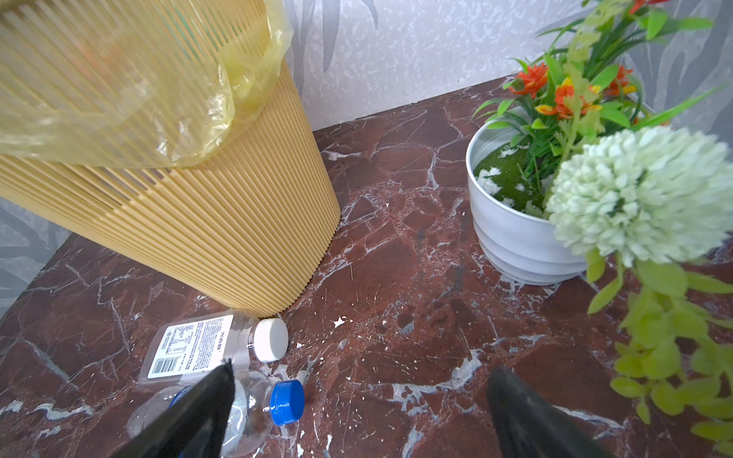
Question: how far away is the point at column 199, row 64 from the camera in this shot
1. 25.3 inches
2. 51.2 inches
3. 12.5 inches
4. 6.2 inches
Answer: 4.

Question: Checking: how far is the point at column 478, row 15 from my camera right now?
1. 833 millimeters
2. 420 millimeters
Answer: 2.

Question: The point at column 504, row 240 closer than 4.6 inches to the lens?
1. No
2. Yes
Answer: 1.

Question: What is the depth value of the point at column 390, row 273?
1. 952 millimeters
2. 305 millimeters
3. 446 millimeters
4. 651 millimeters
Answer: 2.

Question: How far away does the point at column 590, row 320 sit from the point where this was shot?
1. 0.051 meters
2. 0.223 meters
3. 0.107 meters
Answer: 2.

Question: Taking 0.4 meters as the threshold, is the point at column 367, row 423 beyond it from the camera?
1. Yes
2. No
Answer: 2.

